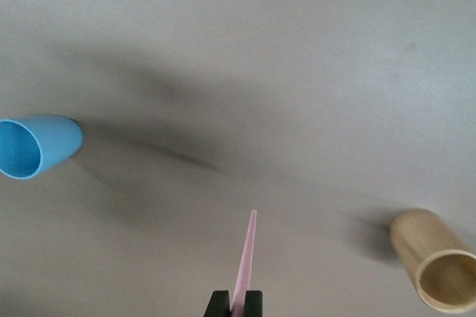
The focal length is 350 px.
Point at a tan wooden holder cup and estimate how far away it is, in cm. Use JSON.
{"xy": [451, 279], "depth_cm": 43.7}
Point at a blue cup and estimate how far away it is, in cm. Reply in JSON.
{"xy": [22, 146], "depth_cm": 47.7}
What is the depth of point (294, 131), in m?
0.481
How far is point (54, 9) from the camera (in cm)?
47.3
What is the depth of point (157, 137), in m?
0.510
